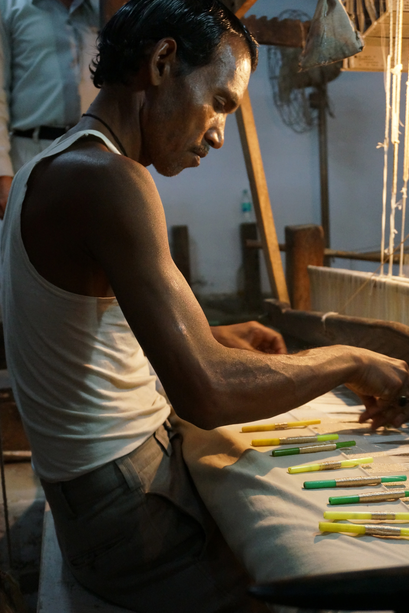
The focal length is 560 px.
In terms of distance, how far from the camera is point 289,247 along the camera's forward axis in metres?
2.37

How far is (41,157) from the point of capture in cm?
96

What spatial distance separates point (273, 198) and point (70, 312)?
399 cm

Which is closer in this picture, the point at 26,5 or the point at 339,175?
the point at 26,5

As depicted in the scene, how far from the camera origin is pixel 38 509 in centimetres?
221

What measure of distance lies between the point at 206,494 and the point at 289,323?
1226 mm

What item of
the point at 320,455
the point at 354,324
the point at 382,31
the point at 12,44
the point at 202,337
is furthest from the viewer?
the point at 12,44

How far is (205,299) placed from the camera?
466 cm

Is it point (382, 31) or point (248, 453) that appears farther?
point (382, 31)

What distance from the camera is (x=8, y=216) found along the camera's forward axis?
102 cm

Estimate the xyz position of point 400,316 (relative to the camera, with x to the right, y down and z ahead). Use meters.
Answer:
(0.58, 0.03, 1.65)

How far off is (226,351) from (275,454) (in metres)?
0.24

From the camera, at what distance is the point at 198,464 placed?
106 cm

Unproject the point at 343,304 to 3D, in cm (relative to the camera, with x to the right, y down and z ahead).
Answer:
(51, -1, 205)

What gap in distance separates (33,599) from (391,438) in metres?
1.61

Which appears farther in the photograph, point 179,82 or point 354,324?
point 354,324

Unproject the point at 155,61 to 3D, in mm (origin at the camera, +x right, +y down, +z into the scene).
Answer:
(-95, -477, 1075)

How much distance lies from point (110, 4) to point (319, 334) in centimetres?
164

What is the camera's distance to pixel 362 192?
15.8 feet

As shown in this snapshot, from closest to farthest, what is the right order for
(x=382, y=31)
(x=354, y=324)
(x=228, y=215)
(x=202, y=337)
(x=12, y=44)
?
(x=202, y=337)
(x=354, y=324)
(x=382, y=31)
(x=12, y=44)
(x=228, y=215)

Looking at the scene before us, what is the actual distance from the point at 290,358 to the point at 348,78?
4.39 m

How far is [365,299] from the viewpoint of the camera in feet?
6.09

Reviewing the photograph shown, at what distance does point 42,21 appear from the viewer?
254 cm
